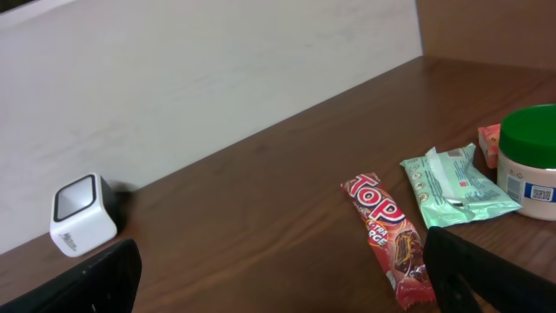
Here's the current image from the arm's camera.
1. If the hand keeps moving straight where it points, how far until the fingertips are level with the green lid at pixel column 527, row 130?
Close to 13.3 cm.
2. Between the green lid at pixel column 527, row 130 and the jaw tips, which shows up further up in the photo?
The green lid at pixel column 527, row 130 is further up in the photo.
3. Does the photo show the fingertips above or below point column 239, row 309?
The fingertips appear above point column 239, row 309 in the photo.
